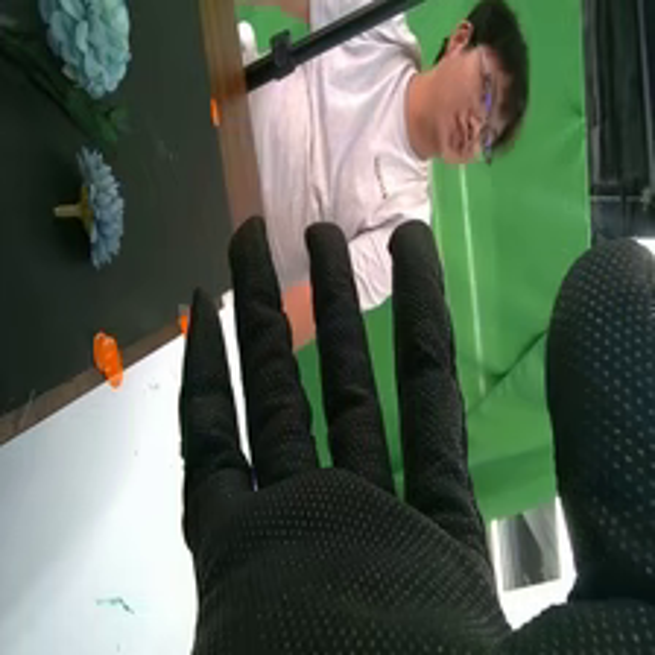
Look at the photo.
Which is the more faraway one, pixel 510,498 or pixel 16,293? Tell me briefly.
That would be pixel 510,498.
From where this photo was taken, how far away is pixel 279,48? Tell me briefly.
I'd say 50.1 cm.
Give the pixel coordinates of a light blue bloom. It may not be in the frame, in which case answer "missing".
92,42
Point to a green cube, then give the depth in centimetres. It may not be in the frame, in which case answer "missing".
missing
